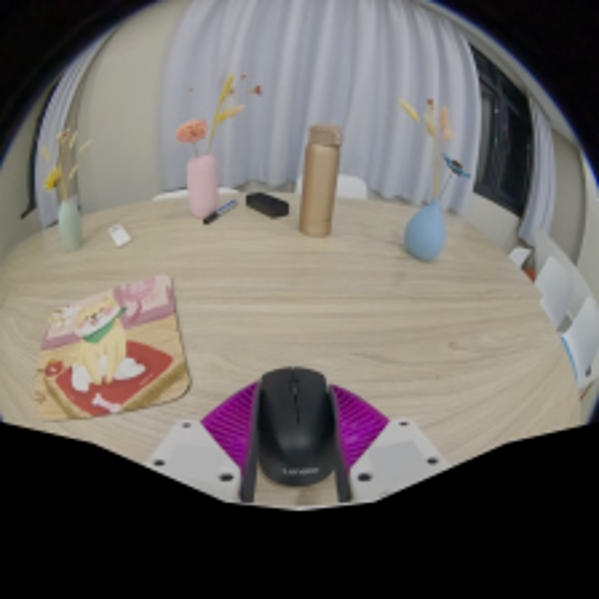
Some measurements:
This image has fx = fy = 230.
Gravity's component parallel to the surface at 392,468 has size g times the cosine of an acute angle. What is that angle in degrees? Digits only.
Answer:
53
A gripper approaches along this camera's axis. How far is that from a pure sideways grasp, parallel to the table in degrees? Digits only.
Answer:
40
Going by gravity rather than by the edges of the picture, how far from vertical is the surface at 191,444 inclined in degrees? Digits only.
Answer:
54
